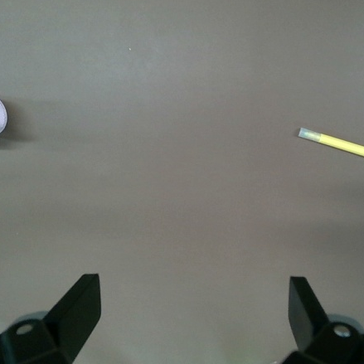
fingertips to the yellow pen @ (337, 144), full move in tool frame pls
The move is 8.5 inches right, 2.1 inches up and 15.2 inches forward.
